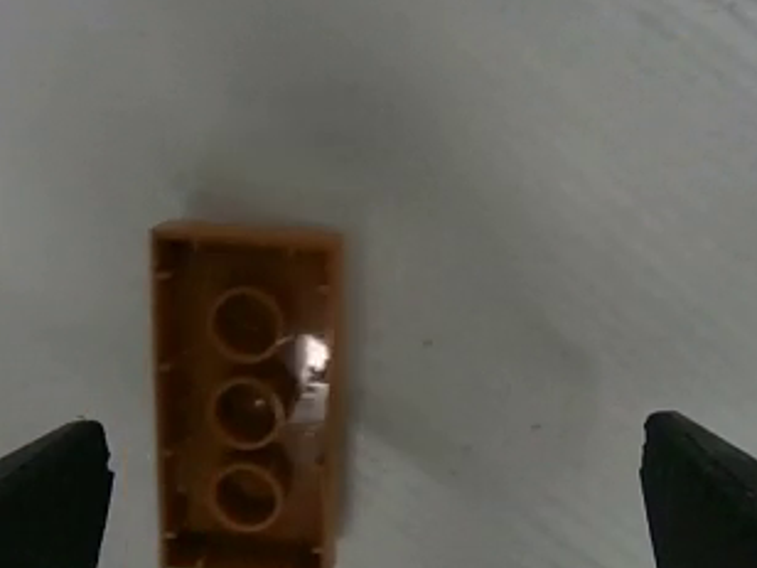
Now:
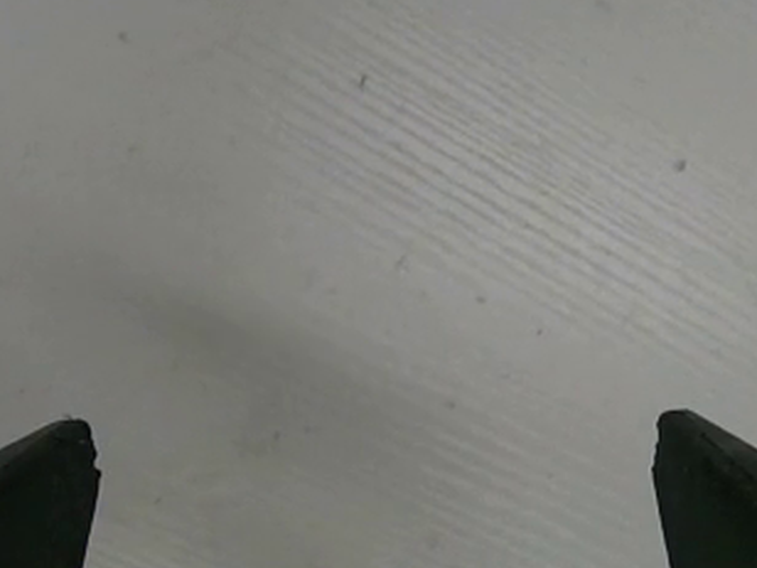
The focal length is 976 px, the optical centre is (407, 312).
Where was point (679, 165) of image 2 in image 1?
out of view
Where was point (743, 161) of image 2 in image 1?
out of view
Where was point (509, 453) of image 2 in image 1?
out of view
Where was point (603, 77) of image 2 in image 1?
out of view
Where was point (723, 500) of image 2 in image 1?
on the gripper
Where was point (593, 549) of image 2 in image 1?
out of view
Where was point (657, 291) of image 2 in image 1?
out of view
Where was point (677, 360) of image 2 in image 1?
out of view
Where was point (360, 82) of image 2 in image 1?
out of view
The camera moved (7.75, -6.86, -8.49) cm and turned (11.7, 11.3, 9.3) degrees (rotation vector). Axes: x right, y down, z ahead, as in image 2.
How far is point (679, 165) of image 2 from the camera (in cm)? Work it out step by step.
Same point in image 1: out of view, so can't triangulate
Depth ≈ 25.8 cm
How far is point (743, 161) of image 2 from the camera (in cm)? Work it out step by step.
Same point in image 1: out of view, so can't triangulate
Depth ≈ 26.0 cm
